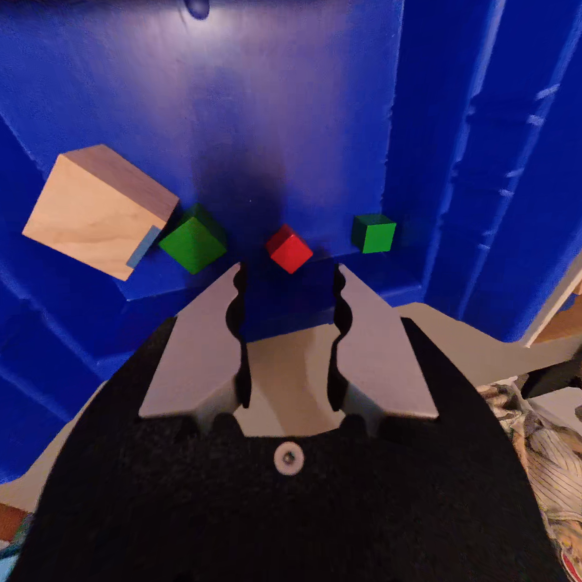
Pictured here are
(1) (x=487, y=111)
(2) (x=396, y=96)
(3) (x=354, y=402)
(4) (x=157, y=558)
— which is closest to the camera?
(4) (x=157, y=558)

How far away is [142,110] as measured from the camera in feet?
0.37

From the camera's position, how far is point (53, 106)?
10.6cm

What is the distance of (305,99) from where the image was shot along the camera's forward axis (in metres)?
0.13

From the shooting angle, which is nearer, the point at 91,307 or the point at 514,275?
the point at 514,275

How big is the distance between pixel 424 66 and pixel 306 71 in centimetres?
5.4

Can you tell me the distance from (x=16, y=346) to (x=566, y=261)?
0.673ft

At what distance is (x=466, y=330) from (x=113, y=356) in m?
0.34

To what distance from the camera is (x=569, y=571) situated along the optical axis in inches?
12.07

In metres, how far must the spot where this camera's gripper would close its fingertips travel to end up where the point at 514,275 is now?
0.11

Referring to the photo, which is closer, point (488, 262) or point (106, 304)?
point (488, 262)

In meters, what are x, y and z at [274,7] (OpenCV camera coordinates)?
(-0.007, -0.123, 0.106)

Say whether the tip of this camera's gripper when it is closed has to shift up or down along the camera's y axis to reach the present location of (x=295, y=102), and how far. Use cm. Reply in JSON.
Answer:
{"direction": "up", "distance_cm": 8.3}

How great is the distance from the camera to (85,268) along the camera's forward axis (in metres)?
0.13

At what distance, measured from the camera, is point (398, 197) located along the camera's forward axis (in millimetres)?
148

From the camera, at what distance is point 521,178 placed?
0.09m

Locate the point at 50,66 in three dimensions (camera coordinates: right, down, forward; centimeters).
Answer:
(-9.8, -9.2, 10.0)

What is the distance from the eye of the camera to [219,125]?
124 mm

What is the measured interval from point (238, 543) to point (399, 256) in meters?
0.16

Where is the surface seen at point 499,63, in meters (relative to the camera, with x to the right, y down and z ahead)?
(0.072, -0.079, 0.085)

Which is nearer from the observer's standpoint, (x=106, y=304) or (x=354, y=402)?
(x=354, y=402)

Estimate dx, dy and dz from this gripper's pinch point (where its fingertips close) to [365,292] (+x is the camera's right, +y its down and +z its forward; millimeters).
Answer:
(33, 15, -45)

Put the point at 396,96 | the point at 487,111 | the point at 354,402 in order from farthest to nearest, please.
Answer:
the point at 396,96, the point at 487,111, the point at 354,402

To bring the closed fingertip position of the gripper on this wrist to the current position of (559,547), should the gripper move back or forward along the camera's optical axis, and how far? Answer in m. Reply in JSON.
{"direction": "forward", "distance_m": 0.160}

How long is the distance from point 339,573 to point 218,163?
155mm

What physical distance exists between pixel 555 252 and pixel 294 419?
0.996ft

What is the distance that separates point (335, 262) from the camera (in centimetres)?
17.6
